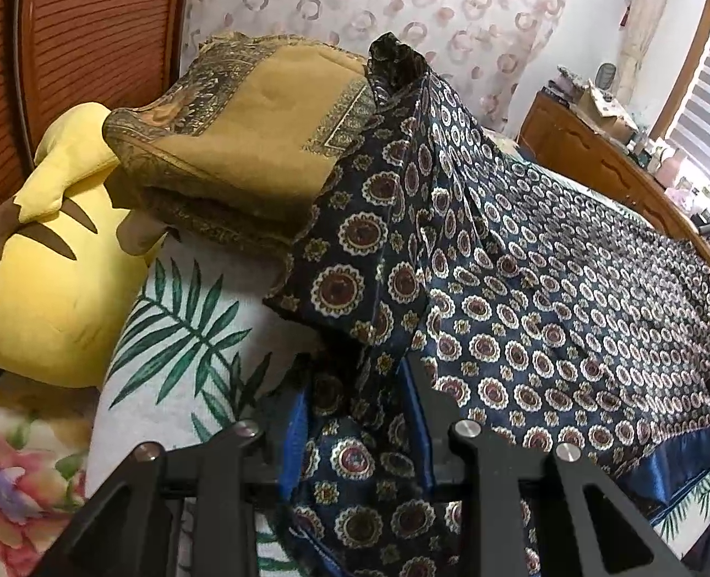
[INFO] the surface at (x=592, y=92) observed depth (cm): 132.6
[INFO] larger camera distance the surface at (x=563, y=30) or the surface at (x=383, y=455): surface at (x=563, y=30)
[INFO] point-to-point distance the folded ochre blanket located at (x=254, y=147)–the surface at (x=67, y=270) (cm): 25.1
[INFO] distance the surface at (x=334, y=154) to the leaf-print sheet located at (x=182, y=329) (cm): 10.0
